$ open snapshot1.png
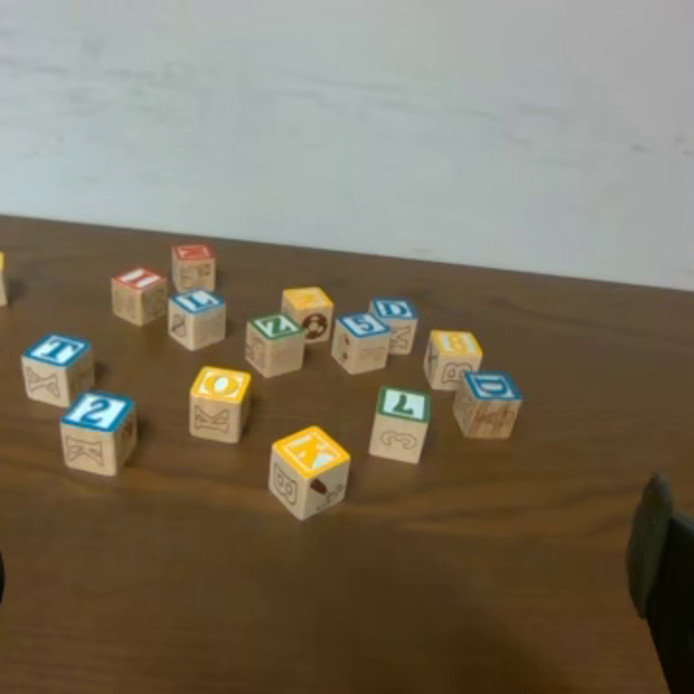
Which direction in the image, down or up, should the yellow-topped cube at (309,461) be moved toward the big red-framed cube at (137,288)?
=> up
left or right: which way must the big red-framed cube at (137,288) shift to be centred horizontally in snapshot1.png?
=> right
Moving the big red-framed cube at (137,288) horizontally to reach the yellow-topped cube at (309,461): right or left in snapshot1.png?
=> right
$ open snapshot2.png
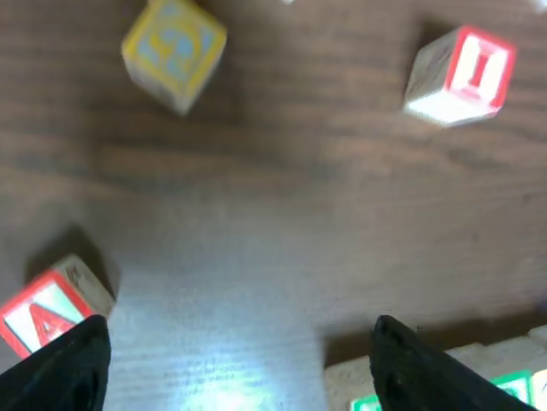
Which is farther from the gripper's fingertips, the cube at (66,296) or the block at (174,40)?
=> block
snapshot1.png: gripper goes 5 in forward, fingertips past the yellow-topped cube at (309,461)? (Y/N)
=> N
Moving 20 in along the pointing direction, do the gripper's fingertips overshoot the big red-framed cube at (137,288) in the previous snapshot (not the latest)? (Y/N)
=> Y
